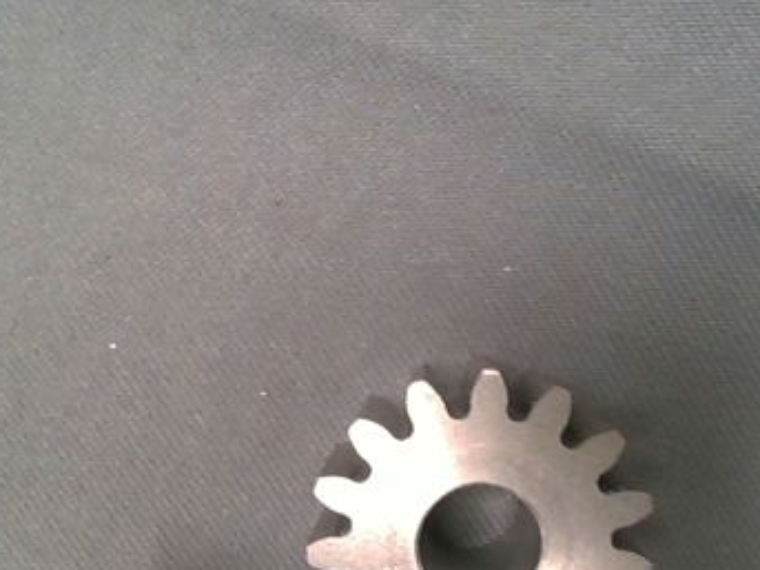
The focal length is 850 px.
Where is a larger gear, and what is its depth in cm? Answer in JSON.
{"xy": [448, 453], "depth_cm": 11.0}
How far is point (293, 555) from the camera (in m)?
0.14
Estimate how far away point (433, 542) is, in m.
0.13
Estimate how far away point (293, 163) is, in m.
0.13
